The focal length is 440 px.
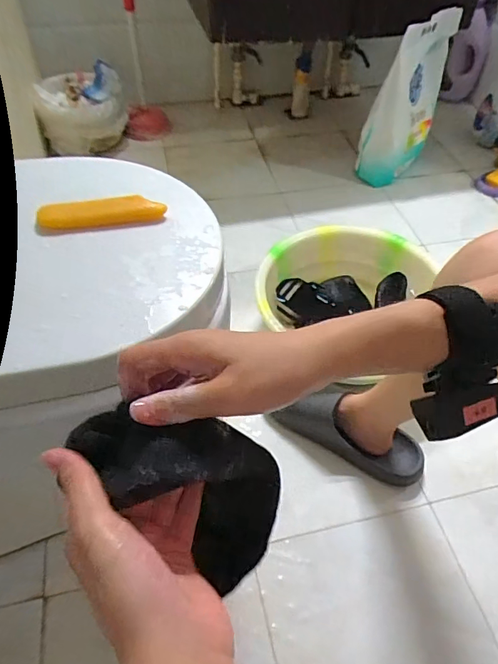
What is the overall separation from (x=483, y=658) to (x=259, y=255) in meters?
0.803

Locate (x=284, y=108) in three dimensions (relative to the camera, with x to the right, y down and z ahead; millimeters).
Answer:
(109, -688, 1366)

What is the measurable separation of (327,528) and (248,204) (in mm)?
813

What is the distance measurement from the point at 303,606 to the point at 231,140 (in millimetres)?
1106

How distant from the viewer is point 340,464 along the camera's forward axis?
2.450 ft

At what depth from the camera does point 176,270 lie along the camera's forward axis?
1.429 ft

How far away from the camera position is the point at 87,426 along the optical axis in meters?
0.252

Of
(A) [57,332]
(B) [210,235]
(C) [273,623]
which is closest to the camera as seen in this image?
(A) [57,332]

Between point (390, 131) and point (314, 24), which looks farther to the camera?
point (390, 131)

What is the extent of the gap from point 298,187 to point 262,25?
0.371 metres

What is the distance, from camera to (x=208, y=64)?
123.4cm

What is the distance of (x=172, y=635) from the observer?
0.191 m

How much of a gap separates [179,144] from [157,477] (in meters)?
1.146

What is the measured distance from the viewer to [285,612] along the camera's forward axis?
0.611 m

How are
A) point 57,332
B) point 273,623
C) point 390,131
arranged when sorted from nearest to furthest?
point 57,332 < point 273,623 < point 390,131

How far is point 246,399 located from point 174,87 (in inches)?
53.28

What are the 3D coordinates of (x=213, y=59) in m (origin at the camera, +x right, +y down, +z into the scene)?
(-0.098, -0.742, 1.210)

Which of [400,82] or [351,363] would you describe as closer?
[351,363]

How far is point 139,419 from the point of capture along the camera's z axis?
0.242 metres

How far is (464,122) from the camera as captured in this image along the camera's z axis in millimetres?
1434

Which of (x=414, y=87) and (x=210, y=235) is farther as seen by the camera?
(x=414, y=87)

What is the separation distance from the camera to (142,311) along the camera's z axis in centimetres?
40.3

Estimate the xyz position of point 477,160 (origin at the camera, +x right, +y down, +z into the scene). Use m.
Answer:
(0.678, -0.509, 1.317)
